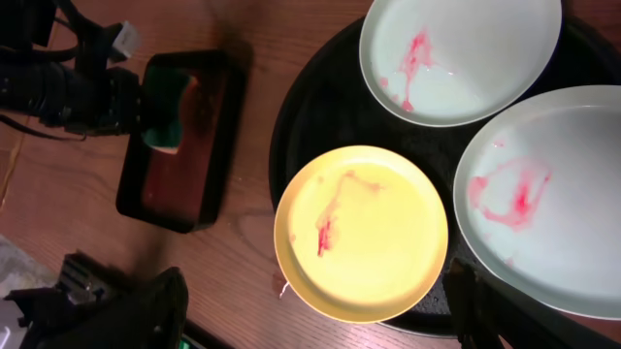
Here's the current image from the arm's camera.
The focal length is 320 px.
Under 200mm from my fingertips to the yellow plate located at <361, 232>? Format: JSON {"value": false}
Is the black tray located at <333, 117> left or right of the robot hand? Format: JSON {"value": "right"}
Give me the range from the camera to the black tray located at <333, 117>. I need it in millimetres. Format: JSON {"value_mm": 398}
